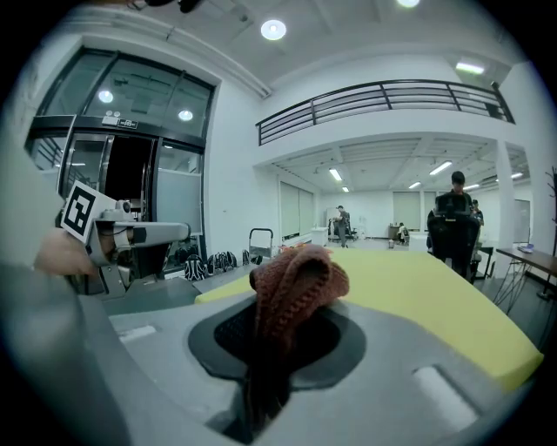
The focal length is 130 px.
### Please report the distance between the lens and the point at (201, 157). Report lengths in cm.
245 centimeters

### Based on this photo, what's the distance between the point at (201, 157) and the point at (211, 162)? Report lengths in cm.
45 centimeters

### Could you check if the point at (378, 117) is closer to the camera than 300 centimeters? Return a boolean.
true

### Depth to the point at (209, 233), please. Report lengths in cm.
240 centimeters

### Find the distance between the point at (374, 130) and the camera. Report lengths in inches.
65 inches

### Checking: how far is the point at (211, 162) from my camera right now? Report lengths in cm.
230 centimeters

